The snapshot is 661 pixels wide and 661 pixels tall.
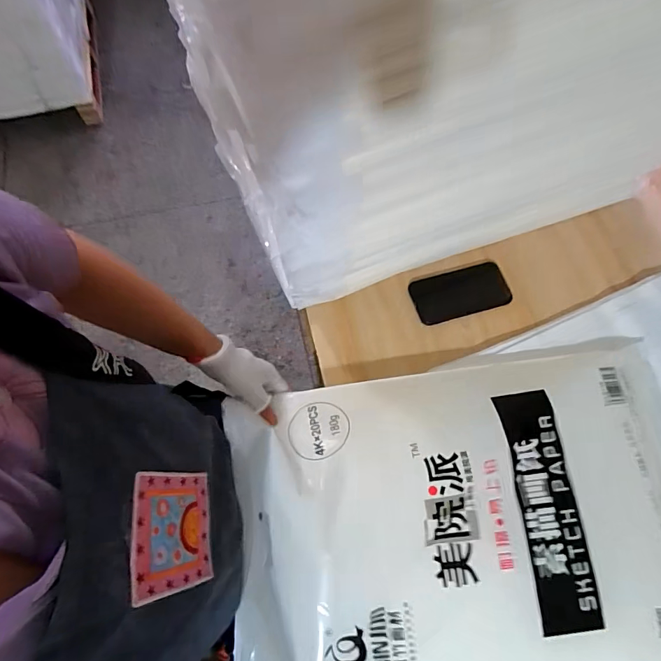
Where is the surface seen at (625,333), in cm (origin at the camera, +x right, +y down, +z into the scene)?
(43.5, 1.1, 63.0)

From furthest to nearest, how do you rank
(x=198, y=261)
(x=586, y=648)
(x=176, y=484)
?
(x=198, y=261) > (x=586, y=648) > (x=176, y=484)

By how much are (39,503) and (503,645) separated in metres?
0.487

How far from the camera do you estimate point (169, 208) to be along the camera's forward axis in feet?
5.748

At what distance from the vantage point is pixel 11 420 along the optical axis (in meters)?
0.204

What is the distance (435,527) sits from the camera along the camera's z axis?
46.0 centimetres

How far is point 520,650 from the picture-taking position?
427mm

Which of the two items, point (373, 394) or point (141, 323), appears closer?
point (141, 323)

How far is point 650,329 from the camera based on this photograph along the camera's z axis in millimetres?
632

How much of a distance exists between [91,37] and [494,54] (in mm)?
2185

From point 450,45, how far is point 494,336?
0.392 metres

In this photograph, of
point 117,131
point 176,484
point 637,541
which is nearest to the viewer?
point 176,484

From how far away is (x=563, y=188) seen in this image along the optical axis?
0.620 m

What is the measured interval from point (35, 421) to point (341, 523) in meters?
0.342

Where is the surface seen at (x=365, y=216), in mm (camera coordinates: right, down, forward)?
(39, -126, 509)

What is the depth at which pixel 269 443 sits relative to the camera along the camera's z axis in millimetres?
491

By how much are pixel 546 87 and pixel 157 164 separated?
67.33 inches

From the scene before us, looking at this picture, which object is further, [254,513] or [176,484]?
[254,513]

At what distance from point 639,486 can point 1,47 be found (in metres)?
2.186

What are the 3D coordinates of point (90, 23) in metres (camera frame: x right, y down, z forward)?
(-1.018, -1.268, 1.951)

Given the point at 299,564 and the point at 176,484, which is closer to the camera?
the point at 176,484

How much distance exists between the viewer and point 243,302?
5.266 feet

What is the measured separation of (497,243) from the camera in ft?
2.315
